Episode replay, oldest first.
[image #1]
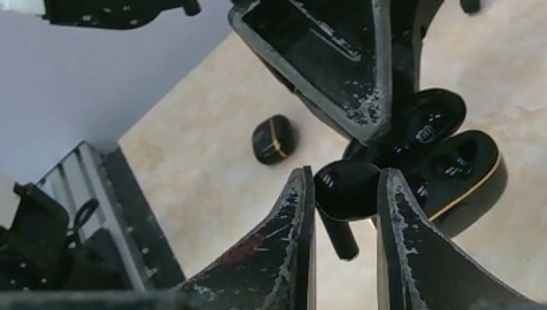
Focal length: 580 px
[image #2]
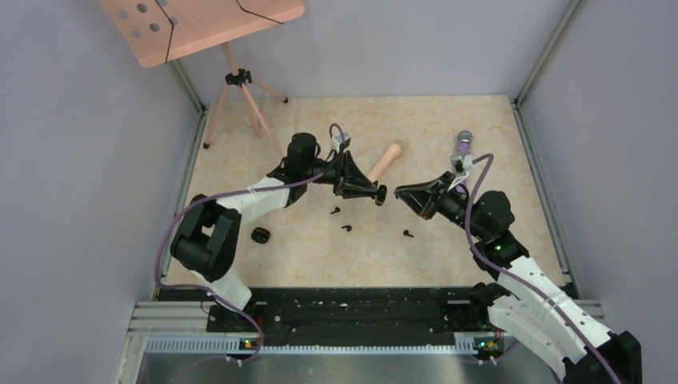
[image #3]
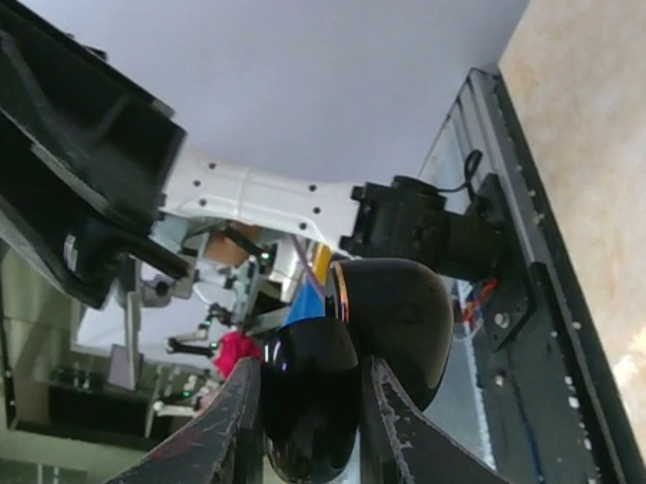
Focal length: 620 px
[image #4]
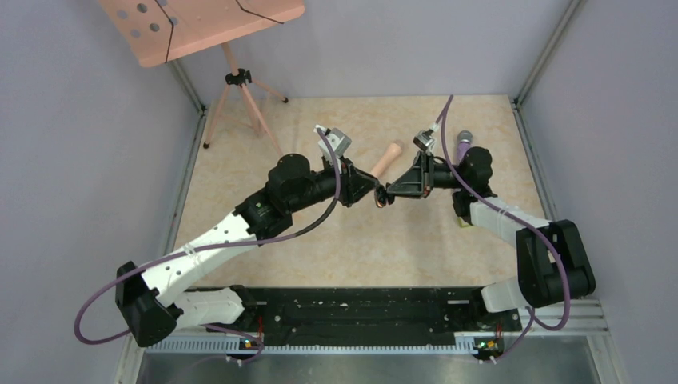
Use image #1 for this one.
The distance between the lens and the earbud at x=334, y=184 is 0.145 m.
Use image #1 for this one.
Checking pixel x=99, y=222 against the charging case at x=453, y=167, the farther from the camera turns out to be pixel x=99, y=222.
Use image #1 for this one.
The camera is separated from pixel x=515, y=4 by 0.511 m.
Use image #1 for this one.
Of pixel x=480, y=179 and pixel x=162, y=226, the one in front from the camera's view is pixel x=480, y=179.
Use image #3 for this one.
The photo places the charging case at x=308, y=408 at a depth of 0.133 m.
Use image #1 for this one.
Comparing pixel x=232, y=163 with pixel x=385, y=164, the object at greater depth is pixel x=232, y=163.
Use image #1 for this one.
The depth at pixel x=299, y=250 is 0.098 m.
